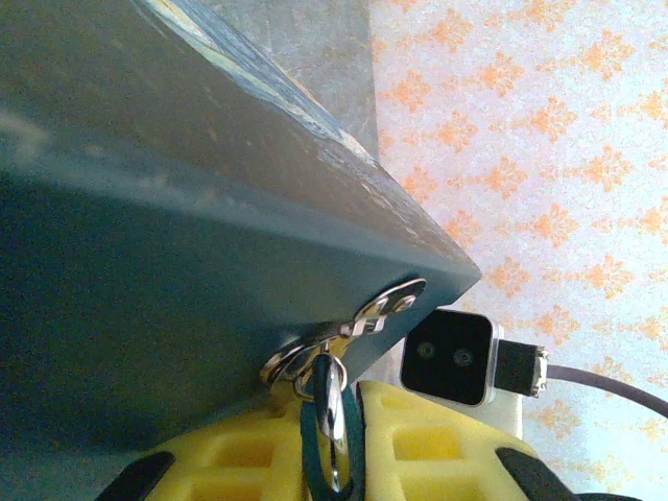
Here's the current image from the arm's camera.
Operator: How far off is the spot at (650, 391) from whoever took this picture?
(a) 13 centimeters
(b) 34 centimeters
(c) 21 centimeters
(d) 55 centimeters
Robot: (d)
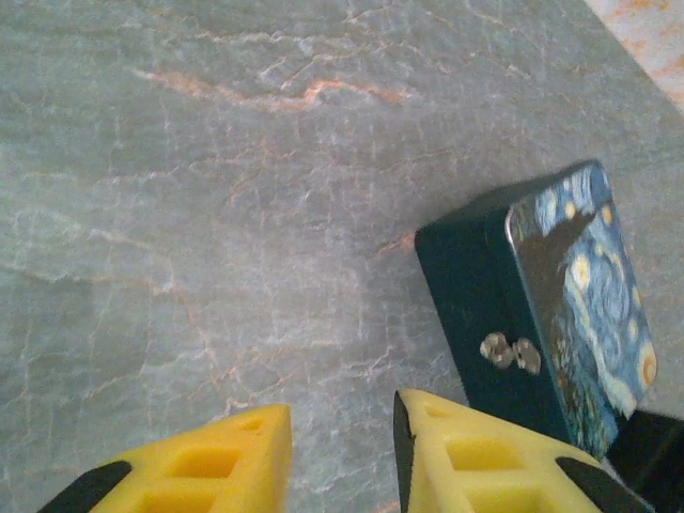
Operator: How far off is the spot at (82, 414) from whoever took this picture?
(a) 4 centimeters
(b) 8 centimeters
(c) 18 centimeters
Robot: (c)
